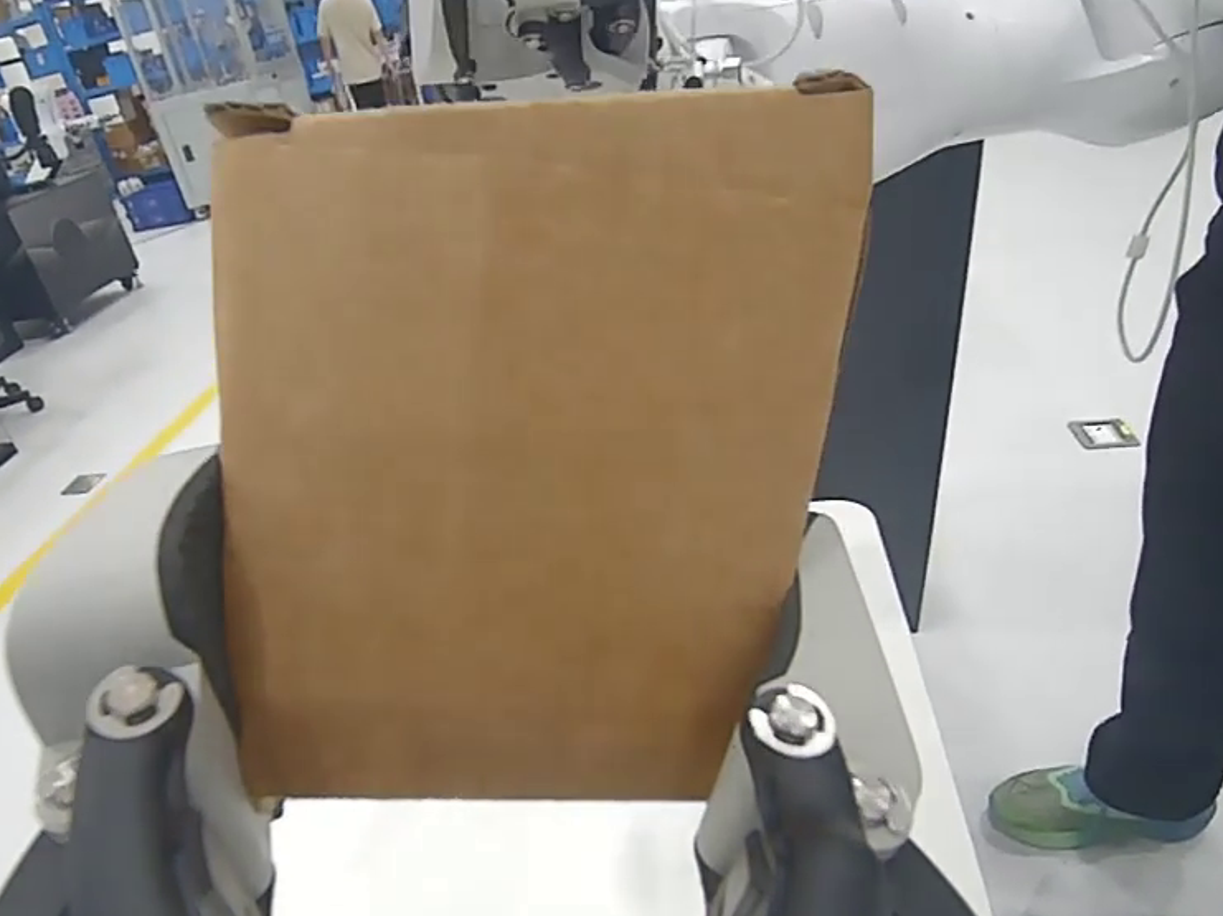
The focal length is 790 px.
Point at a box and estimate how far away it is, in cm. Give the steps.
Position in the image: (532, 354)
Endpoints: (542, 103), (551, 796)
Span in the image = sqrt((551 - 542)**2 + (796 - 103)**2) = 693 px
Physical span ~ 8.8 cm
Depth = focal length * physical span / span in the image = 790 * 8.8 / 693 = 10.0 cm
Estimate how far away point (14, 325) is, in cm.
404.2
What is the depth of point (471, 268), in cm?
9.5
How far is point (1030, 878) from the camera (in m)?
1.047
